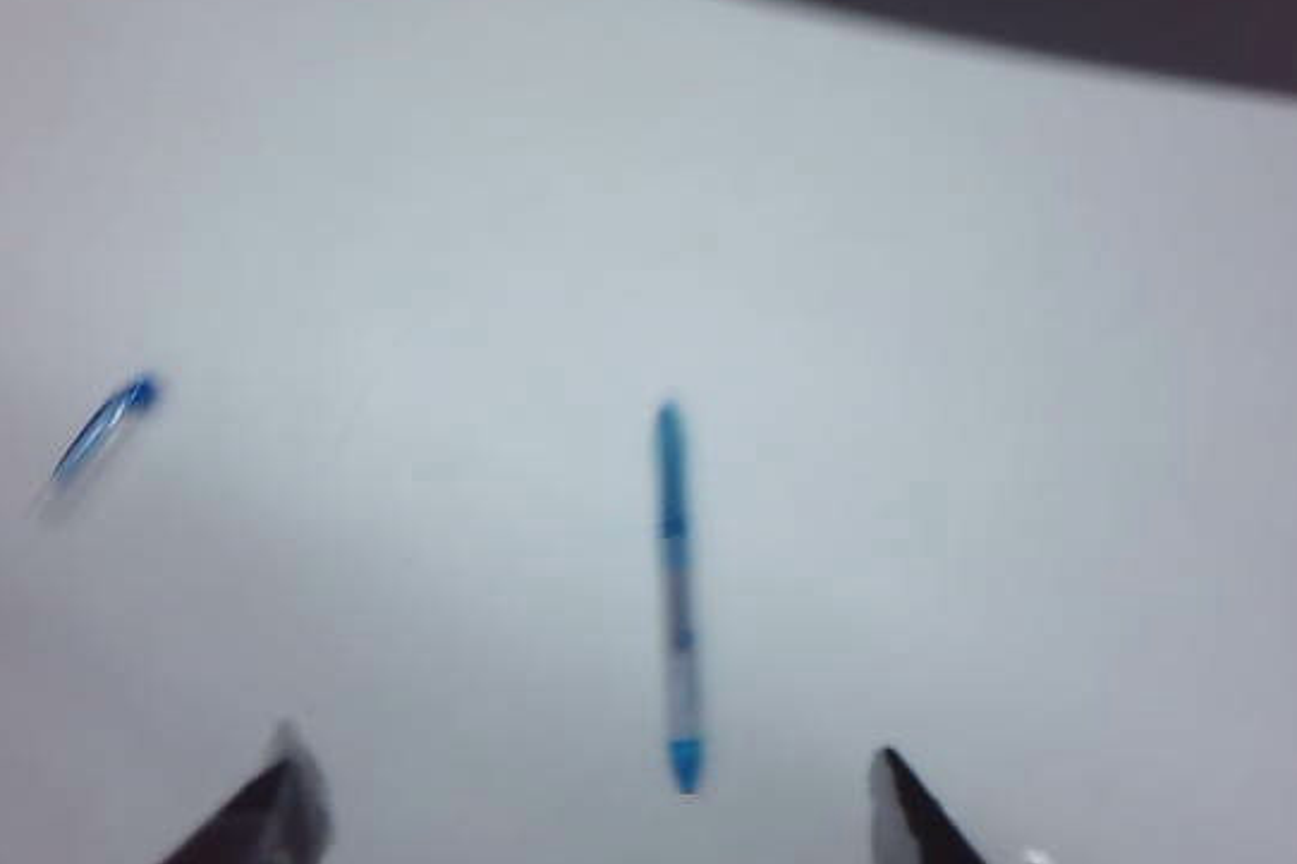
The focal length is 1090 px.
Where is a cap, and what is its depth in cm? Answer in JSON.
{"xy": [104, 434], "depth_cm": 43.5}
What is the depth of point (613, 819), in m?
0.370
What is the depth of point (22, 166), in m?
0.476
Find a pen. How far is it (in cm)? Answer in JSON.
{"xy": [673, 601], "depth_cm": 38.8}
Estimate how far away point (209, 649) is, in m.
0.405
